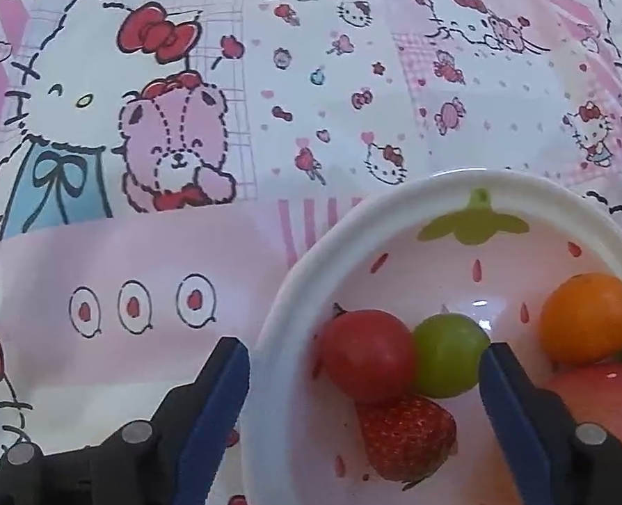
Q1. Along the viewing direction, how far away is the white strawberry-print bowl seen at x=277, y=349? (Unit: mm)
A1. 136 millimetres

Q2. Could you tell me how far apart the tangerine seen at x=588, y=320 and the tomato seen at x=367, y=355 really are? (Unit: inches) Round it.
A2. 3 inches

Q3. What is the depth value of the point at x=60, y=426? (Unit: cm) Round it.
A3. 14 centimetres

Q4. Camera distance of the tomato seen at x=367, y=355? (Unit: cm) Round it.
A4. 13 centimetres

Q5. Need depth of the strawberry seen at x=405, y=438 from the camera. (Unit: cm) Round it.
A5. 13 centimetres

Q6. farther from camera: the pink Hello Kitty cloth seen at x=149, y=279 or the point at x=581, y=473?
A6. the pink Hello Kitty cloth seen at x=149, y=279

